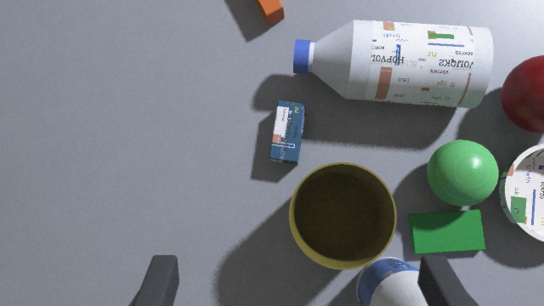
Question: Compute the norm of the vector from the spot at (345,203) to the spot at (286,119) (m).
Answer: 0.095

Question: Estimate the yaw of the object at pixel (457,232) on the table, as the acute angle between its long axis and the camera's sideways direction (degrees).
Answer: 4

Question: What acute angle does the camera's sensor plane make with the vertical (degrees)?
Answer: 81

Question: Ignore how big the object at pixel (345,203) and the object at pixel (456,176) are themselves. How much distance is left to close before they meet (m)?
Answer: 0.043

